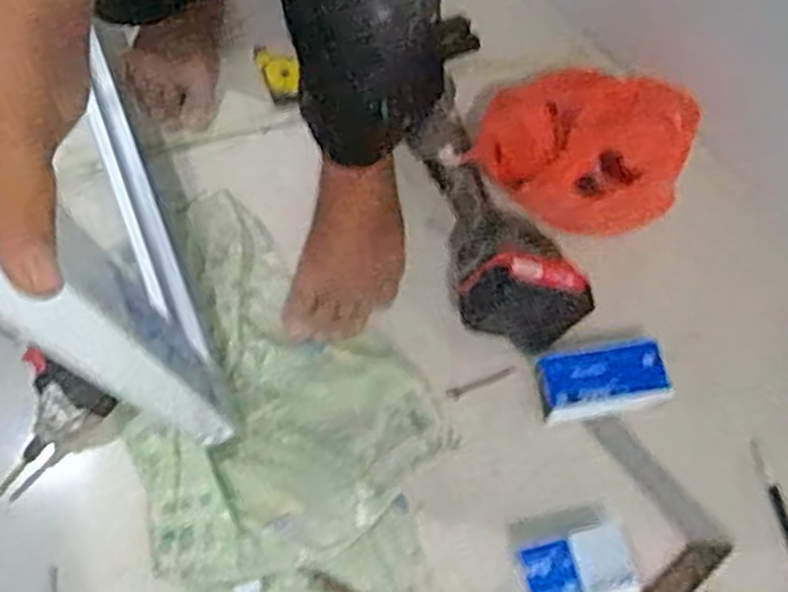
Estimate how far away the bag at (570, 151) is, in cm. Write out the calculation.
Edges: (467, 151), (691, 151)
True size ~ 22.7 cm
Size in the image = 691 - 467 = 224 px
Focal length ~ 800 px
Depth = focal length * true size / size in the image = 800 * 22.7 / 224 = 81.1 cm
